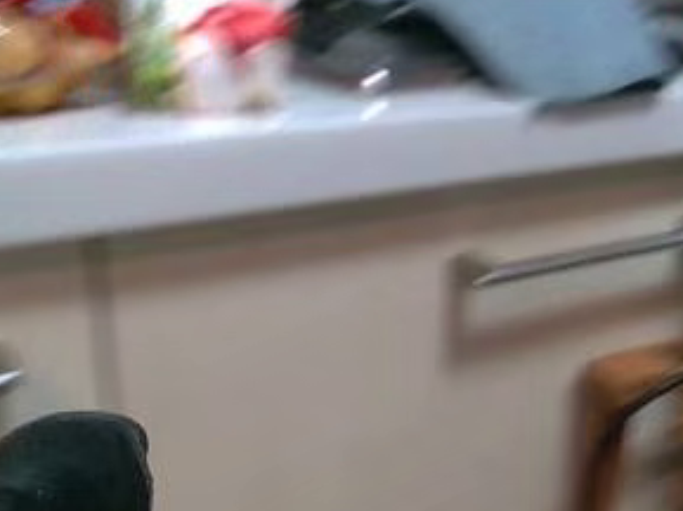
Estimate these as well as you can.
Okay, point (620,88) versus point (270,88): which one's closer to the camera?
Point (270,88).
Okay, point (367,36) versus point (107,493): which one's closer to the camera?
Point (107,493).
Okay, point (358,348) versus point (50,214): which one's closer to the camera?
Point (50,214).
